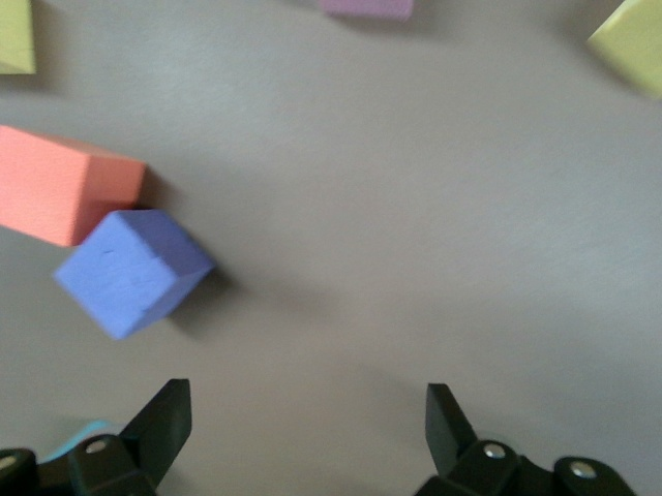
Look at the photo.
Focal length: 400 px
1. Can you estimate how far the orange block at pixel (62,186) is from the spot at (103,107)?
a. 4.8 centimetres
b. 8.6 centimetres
b.
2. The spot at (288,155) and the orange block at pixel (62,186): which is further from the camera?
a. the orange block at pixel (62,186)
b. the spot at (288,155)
b.
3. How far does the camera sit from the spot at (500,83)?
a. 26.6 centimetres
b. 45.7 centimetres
a.
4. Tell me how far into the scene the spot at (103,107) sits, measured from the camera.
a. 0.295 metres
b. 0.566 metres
a.
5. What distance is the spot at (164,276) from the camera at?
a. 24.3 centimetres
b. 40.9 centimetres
a.
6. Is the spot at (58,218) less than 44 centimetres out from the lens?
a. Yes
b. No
a.
